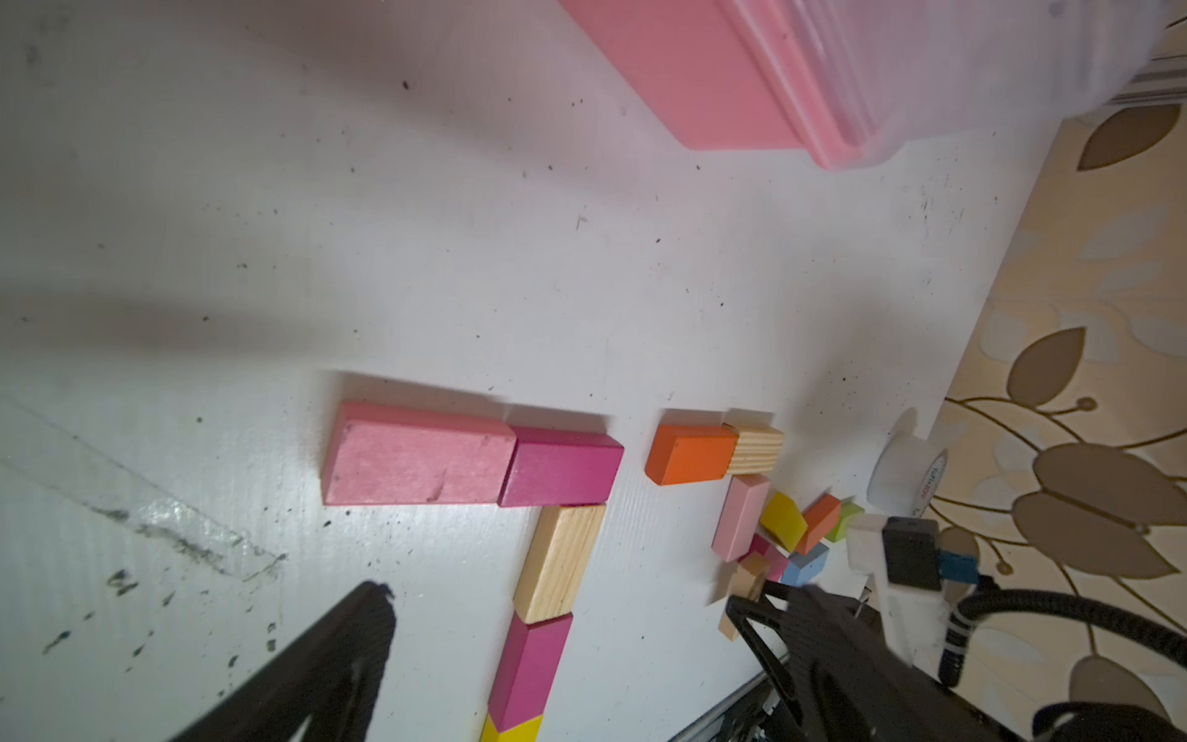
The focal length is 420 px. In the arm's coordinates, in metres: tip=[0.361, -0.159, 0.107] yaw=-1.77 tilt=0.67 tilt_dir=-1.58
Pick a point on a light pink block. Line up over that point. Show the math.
Light pink block: pixel (748, 485)
Where the gripper would land: (465, 458)
Gap right in the image ≈ 0.195 m
Gap up in the image ≈ -0.093 m
Image right, in the arm's axes = (cos(yaw), sin(yaw)) = (cos(-1.77), sin(-1.77)) = (-0.198, -0.980)
Image up, in the arm's axes = (-sin(yaw), cos(yaw)) = (0.980, -0.198)
Move = gap right × image right + gap up × image up = 0.195 × (-0.198, -0.980) + (-0.093) × (0.980, -0.198) = (-0.130, -0.173) m
Target = tip + move = (0.361, -0.159) + (-0.130, -0.173) = (0.231, -0.332) m
Length of the move = √((-0.130)² + (-0.173)²) = 0.216 m
Lined up already (within 0.02 m)? 0.216 ≥ 0.02, so no
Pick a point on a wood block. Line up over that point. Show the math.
Wood block: pixel (566, 529)
Where the gripper would land: (465, 458)
Gap right in the image ≈ 0.044 m
Gap up in the image ≈ -0.053 m
Image right, in the arm's axes = (cos(yaw), sin(yaw)) = (cos(-1.77), sin(-1.77)) = (-0.198, -0.980)
Image up, in the arm's axes = (-sin(yaw), cos(yaw)) = (0.980, -0.198)
Move = gap right × image right + gap up × image up = 0.044 × (-0.198, -0.980) + (-0.053) × (0.980, -0.198) = (-0.061, -0.033) m
Target = tip + move = (0.361, -0.159) + (-0.061, -0.033) = (0.300, -0.192) m
Length of the move = √((-0.061)² + (-0.033)²) = 0.069 m
Lined up already (within 0.02 m)? 0.069 ≥ 0.02, so no
